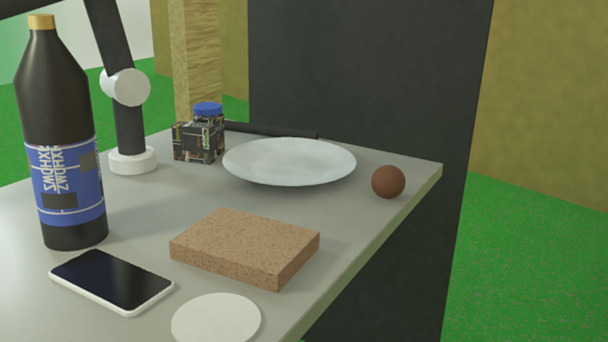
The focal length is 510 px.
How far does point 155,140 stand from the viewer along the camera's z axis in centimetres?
114.1

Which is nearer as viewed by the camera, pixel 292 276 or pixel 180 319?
pixel 180 319

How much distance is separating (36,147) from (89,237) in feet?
0.47

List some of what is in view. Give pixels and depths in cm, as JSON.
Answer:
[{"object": "box", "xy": [246, 248], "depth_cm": 67.2}, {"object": "phone", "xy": [112, 281], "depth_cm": 62.8}, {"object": "ball", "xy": [388, 182], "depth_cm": 85.4}]

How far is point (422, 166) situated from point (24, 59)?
2.383 ft

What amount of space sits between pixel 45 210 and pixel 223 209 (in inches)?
9.57

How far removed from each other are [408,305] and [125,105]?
96.3cm

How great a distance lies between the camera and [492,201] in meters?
2.77

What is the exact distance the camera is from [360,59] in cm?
128.9

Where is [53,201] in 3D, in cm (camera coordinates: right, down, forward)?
(-33.3, 4.0, 67.5)

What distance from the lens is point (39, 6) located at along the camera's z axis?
0.76m

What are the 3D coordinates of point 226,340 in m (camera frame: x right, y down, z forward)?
(-0.083, 0.181, 0.543)

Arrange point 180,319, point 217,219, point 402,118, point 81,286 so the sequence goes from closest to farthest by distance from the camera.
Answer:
point 180,319 < point 81,286 < point 217,219 < point 402,118

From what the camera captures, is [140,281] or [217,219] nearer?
[140,281]

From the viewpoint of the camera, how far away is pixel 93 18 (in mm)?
848

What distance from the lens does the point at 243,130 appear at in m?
1.20

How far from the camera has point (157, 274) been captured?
66.0 centimetres

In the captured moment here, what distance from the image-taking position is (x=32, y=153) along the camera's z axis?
2.146 ft
